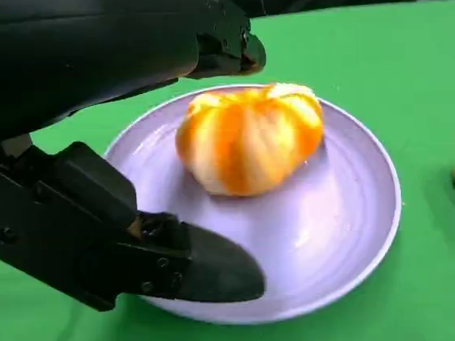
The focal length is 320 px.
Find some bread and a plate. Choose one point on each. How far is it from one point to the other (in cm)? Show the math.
Bread: at (252, 135), depth ≈ 19.2 cm
Plate: at (343, 235), depth ≈ 18.8 cm
Difference in the image plane ≈ 8.1 cm
Depth difference = 19.2 - 18.8 = 0.4 cm
Straight-line distance = √(difference in the image plane² + depth difference²) = √(8.1² + 0.4²) = 8.1 cm
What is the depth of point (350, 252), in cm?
17.7
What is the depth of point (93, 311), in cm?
17.7
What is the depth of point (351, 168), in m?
0.222
